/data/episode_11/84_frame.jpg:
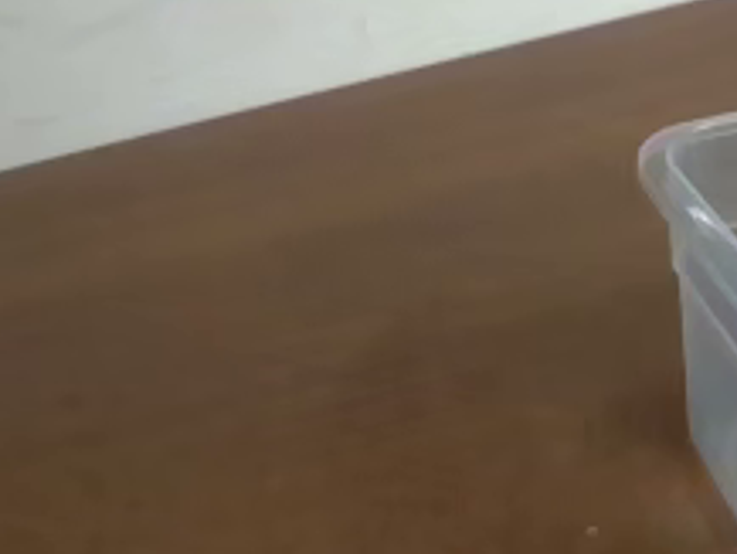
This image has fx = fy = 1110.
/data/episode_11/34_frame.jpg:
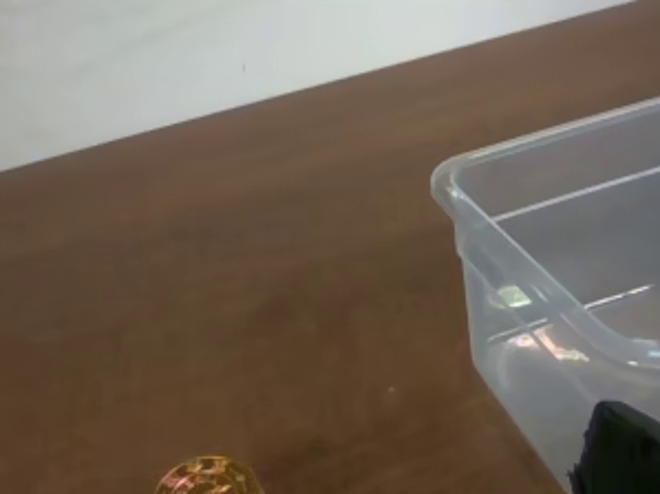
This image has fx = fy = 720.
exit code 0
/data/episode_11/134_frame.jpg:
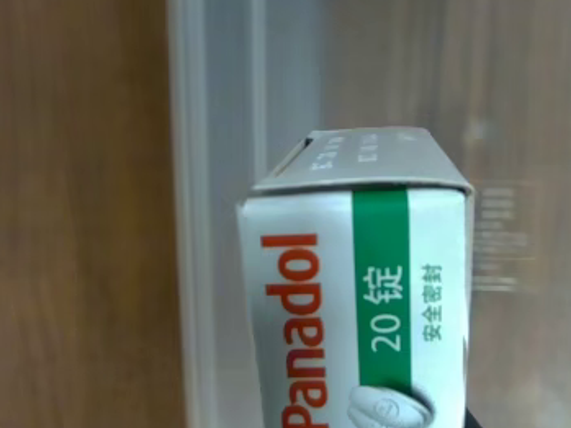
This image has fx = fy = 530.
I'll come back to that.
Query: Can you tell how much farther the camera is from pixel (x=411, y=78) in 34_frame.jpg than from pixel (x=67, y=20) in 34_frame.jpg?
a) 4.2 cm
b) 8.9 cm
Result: b)
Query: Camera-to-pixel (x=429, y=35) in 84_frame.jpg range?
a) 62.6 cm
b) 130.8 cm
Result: a)
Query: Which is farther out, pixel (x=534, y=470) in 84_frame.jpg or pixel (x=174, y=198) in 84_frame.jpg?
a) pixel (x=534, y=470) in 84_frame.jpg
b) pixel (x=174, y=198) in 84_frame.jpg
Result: b)
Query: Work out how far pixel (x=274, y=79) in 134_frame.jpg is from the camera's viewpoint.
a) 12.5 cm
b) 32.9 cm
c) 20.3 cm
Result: c)
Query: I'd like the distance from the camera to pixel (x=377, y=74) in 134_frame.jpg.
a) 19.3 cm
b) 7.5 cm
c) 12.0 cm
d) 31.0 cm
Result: a)
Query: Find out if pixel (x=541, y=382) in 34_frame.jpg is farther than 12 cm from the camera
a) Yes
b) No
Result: a)
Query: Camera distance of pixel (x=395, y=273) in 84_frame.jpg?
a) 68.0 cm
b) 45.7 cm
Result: b)
